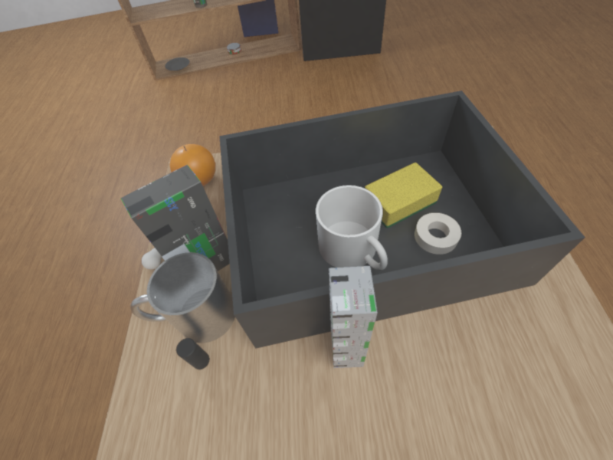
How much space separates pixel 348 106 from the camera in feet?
5.770

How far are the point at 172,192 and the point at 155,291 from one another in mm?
127

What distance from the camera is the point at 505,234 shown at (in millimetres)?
508

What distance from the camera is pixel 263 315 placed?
377 millimetres

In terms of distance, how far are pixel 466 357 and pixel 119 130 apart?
1912mm

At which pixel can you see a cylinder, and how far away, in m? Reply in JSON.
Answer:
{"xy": [192, 353], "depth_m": 0.403}

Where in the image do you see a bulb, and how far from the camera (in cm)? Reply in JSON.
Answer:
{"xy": [152, 259], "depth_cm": 52.4}

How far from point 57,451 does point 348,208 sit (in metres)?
1.077

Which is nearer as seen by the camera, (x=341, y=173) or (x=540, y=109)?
(x=341, y=173)

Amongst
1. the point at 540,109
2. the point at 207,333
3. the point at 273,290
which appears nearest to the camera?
the point at 207,333

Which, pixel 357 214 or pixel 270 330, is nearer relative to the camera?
pixel 270 330

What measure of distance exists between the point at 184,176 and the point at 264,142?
18.4cm

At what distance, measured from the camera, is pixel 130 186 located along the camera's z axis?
1.531 metres

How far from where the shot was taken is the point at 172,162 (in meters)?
0.592

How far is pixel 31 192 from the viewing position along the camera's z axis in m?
1.557

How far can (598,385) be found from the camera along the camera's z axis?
405 millimetres

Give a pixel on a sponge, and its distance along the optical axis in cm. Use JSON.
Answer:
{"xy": [404, 193], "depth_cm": 53.9}

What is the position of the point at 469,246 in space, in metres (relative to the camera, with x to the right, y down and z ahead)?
(0.249, 0.025, 0.523)

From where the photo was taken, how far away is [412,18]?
2264mm

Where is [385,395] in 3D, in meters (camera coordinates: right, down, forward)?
(0.096, 0.200, 0.414)
